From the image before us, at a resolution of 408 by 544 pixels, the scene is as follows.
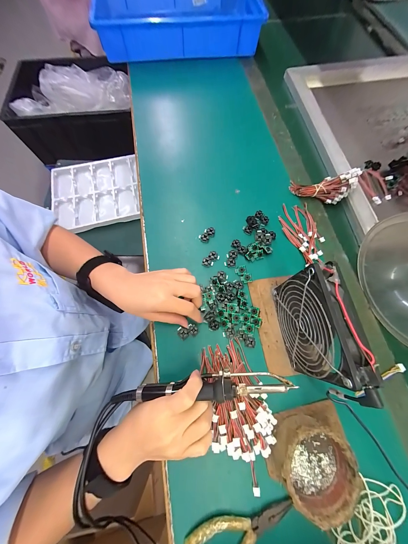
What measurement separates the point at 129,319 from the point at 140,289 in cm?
18.1

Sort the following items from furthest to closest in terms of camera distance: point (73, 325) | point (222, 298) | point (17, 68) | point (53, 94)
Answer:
point (17, 68)
point (53, 94)
point (222, 298)
point (73, 325)

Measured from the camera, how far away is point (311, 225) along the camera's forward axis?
0.350 m

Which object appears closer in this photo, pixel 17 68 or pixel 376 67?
pixel 376 67

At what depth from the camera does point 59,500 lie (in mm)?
214

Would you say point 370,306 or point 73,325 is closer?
point 73,325

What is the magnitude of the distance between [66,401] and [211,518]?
8.61 inches

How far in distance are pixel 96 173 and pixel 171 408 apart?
0.822 meters

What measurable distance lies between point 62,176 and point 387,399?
1.050 m

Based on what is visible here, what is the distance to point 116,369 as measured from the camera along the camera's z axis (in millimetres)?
375

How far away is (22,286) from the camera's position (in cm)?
20.5

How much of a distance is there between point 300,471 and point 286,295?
0.210 meters

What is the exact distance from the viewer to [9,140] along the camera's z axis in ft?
2.666

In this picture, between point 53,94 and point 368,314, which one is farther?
point 53,94

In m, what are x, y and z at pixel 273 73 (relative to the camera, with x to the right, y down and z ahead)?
(0.234, -0.665, 0.639)

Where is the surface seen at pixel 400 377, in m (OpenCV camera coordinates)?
(0.285, 0.152, 0.275)

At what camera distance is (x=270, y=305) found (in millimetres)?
301

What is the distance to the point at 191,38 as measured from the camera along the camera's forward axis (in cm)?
47.3

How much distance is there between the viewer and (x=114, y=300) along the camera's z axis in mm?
262

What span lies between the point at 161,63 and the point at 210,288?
66.7 centimetres

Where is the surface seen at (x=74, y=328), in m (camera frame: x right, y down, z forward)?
(-0.163, 0.072, 0.239)

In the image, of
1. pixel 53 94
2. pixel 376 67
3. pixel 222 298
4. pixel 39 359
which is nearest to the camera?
pixel 39 359

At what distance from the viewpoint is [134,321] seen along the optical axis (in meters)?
0.400
